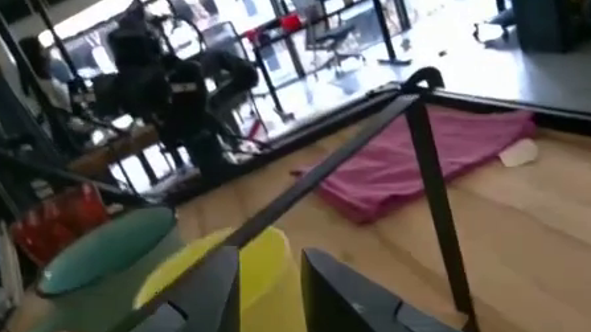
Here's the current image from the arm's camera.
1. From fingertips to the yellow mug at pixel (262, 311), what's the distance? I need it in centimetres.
Approx. 8.6 centimetres.
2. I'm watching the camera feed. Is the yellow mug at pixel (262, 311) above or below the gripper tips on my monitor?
Below.
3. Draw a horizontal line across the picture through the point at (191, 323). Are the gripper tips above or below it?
Above.
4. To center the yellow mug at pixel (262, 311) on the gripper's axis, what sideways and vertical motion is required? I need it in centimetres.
Left: 0.1 centimetres, down: 5.9 centimetres.
